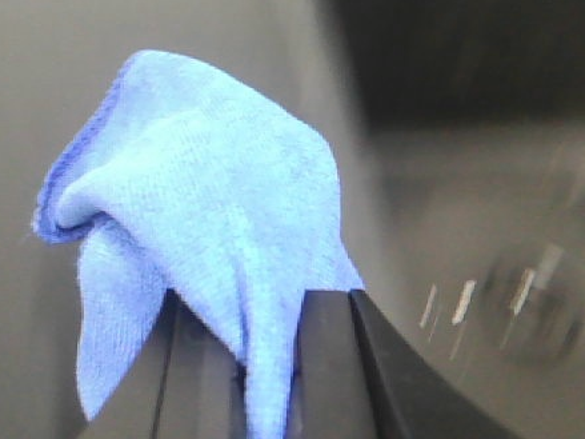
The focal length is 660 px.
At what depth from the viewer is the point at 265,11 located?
43.7cm

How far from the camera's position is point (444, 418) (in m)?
0.081

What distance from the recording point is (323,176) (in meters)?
0.143

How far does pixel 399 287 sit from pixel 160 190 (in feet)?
0.767

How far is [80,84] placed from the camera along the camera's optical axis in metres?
0.377

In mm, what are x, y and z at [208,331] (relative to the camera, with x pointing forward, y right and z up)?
(102, -13, -17)

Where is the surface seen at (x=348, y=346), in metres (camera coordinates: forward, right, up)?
(0.103, 0.008, -0.019)

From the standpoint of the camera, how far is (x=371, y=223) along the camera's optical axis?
1.169ft

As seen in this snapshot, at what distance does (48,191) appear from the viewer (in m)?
0.148

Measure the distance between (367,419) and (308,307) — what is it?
2.5 cm

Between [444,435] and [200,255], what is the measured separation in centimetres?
5.0

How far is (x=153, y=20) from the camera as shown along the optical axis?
16.41 inches

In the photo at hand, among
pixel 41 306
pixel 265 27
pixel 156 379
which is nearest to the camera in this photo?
pixel 156 379

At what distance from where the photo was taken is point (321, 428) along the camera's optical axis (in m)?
0.086

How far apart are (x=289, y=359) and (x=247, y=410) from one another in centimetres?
1.1

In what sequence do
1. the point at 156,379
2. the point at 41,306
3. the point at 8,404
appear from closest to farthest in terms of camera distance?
the point at 156,379 < the point at 8,404 < the point at 41,306

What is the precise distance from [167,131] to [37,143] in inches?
9.41

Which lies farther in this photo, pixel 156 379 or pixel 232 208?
pixel 232 208

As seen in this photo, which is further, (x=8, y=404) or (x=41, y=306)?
(x=41, y=306)

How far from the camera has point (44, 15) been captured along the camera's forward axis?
1.329 ft

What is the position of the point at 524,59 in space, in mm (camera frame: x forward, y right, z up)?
(546, 191, 132)

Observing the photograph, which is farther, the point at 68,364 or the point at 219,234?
the point at 68,364

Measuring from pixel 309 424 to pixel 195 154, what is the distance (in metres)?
0.066
